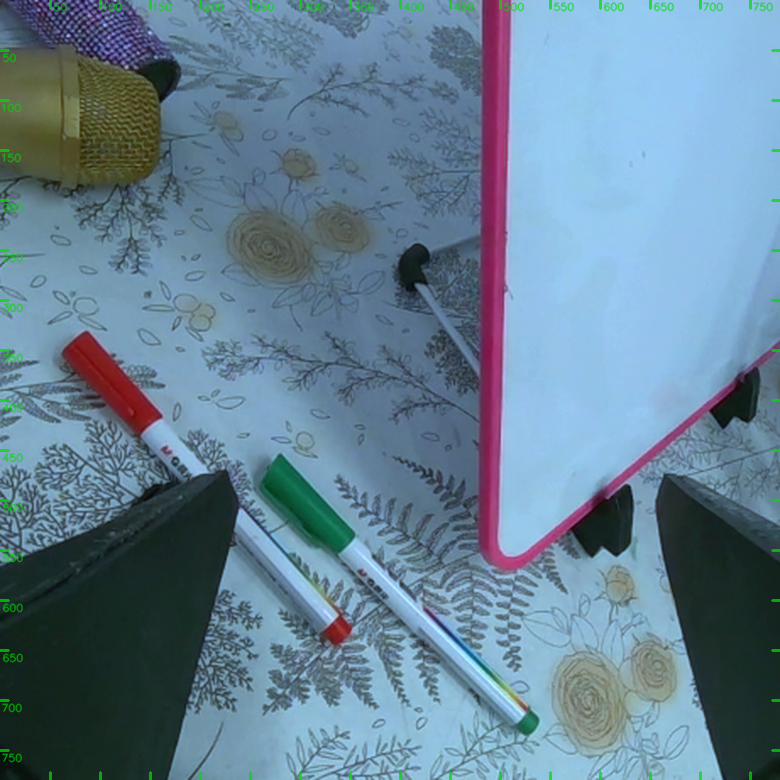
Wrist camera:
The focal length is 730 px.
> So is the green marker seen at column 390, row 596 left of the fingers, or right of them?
left
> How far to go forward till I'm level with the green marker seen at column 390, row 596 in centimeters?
3.5 centimeters
